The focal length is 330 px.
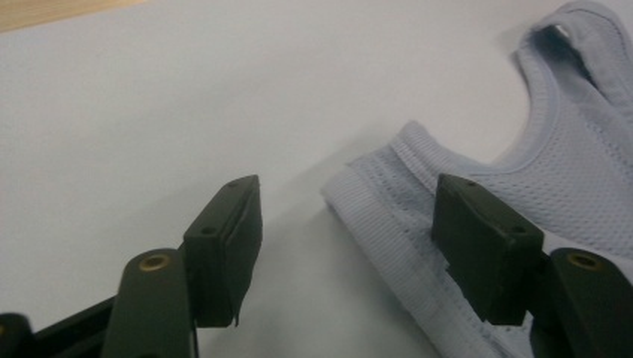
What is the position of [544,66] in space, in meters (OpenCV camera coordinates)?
(0.140, -0.070, 0.198)

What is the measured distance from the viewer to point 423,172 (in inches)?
4.79

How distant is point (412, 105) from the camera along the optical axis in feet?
0.556

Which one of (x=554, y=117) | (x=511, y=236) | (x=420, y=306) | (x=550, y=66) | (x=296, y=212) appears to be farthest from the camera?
(x=550, y=66)

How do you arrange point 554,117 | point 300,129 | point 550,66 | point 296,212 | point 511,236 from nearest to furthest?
point 511,236 < point 296,212 < point 300,129 < point 554,117 < point 550,66

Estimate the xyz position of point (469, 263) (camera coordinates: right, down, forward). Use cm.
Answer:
(3.8, 2.1, 8.0)

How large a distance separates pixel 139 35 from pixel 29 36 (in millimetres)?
48

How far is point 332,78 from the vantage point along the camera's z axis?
170mm

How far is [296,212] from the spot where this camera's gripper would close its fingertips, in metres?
0.025

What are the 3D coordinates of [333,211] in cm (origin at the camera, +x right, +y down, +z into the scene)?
(0.6, 1.2, 12.3)

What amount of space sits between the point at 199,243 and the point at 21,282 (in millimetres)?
82

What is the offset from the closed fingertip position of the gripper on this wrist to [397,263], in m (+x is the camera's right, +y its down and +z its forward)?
(0.016, 0.019, -0.013)

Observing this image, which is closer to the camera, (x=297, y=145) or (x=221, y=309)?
(x=221, y=309)

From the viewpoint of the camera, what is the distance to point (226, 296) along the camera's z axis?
0.070 m

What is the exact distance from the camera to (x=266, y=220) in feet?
0.417

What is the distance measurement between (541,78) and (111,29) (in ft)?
0.794

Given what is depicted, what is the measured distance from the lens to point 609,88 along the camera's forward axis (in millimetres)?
193

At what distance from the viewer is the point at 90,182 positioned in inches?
4.87

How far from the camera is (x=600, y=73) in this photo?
195mm

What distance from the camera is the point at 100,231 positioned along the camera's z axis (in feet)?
0.379

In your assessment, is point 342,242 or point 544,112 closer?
point 342,242

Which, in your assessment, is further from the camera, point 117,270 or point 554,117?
point 554,117

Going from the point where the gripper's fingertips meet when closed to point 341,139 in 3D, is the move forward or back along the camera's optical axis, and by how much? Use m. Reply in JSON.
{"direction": "forward", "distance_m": 0.038}

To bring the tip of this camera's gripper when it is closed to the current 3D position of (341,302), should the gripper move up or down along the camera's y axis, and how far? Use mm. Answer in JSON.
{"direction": "down", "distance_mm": 37}

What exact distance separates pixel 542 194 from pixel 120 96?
0.632ft

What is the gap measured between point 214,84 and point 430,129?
0.109 metres

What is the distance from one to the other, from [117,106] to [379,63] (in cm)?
13.4
